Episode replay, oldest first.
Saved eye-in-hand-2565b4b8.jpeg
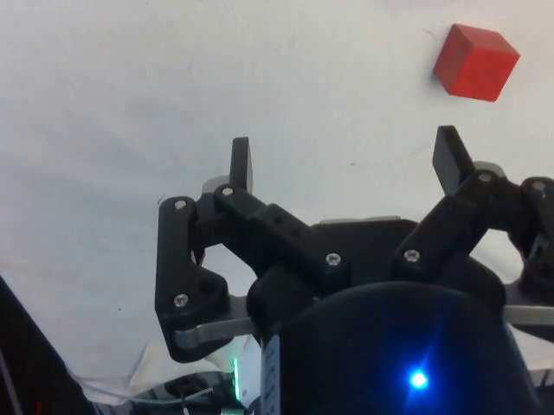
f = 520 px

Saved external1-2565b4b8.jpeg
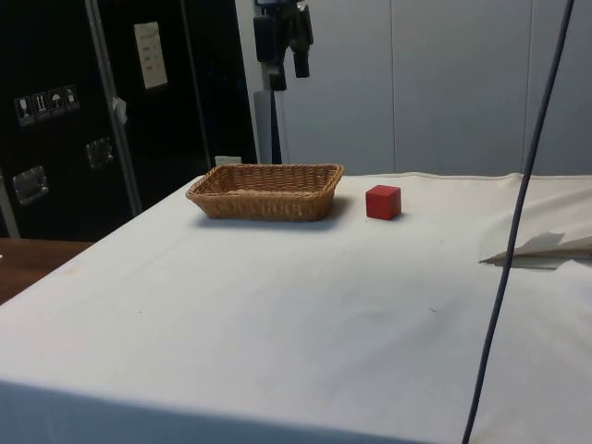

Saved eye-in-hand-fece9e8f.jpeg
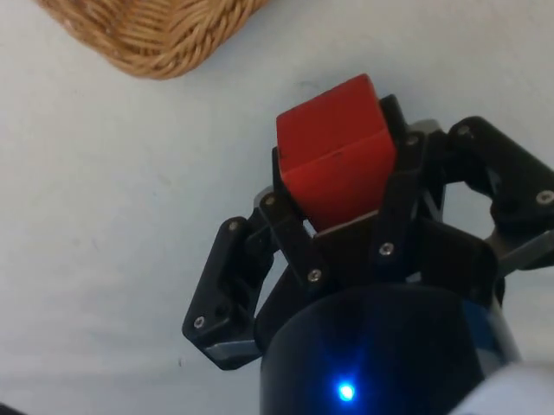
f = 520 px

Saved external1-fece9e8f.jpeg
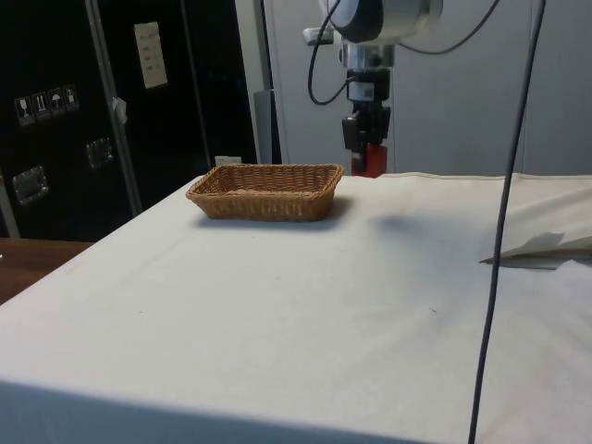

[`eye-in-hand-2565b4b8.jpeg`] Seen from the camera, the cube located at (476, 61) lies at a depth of 46.9 cm.
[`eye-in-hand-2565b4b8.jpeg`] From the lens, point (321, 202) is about 63.4 cm away.
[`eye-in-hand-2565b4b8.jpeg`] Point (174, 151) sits 57.0 cm from the camera.
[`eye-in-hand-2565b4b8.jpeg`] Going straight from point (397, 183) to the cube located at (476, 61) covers 18.5 cm.
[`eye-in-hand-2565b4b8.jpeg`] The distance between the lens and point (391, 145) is 58.5 cm.
